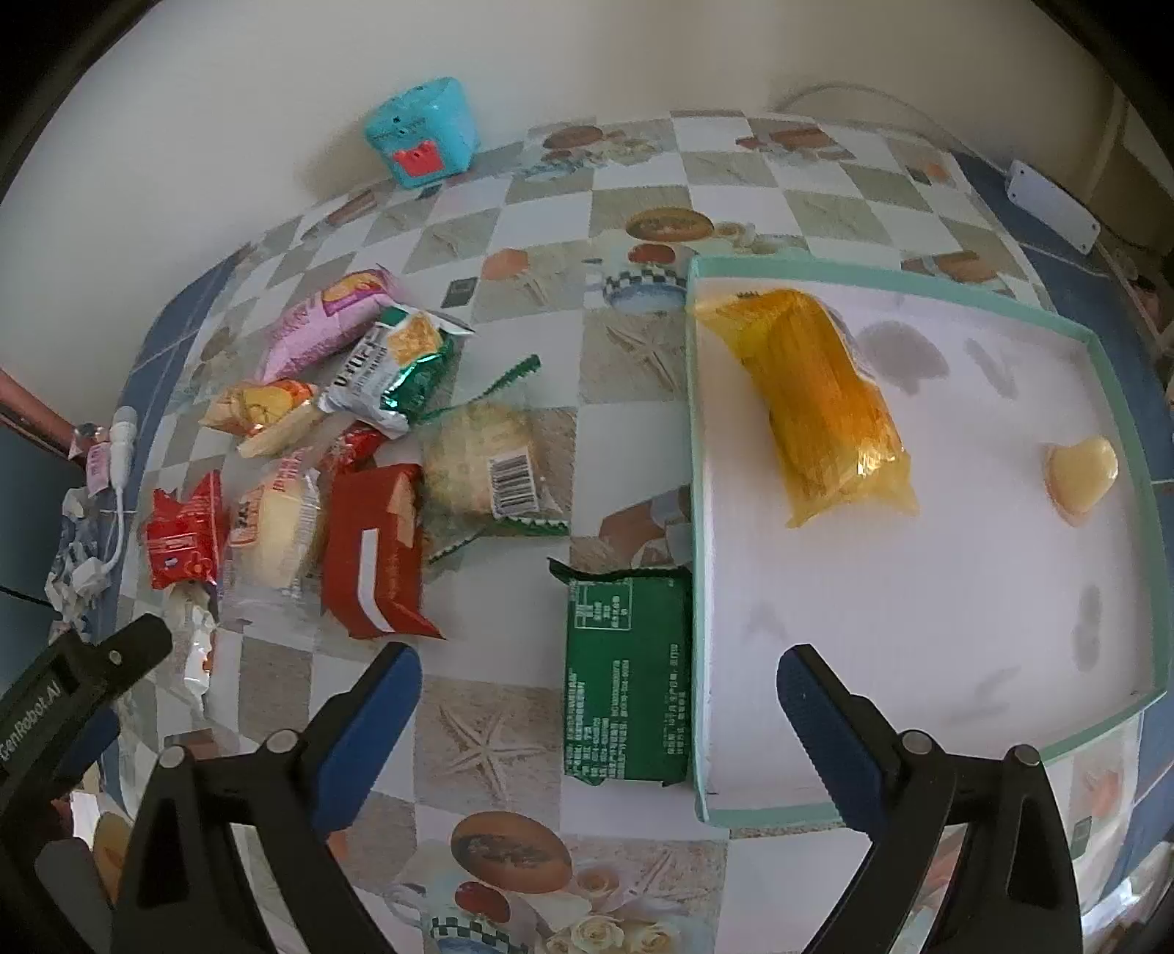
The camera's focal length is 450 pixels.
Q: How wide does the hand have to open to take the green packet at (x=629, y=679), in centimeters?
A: 4.1cm.
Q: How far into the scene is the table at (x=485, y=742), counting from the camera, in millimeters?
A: 163mm.
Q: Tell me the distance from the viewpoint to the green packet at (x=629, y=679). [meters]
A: 0.139m.
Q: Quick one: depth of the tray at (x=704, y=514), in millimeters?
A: 148mm.
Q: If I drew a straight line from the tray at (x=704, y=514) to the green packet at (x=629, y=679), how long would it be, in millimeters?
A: 60mm.
